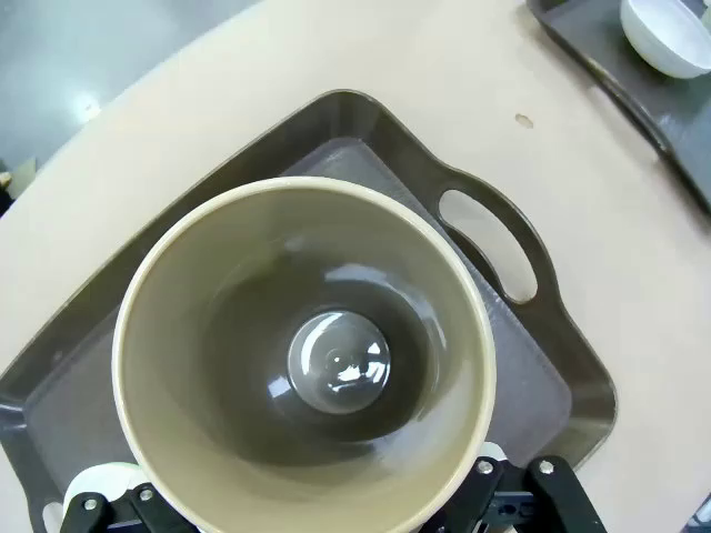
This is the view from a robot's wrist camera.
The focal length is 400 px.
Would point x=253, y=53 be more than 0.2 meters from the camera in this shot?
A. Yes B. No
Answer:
A.
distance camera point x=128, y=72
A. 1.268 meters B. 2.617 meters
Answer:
A.
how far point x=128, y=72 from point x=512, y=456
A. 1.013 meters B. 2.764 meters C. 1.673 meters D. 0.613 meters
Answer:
C.
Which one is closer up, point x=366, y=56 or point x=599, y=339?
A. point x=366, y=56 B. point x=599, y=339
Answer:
B.
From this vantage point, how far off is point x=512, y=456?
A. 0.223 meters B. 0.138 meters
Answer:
A.
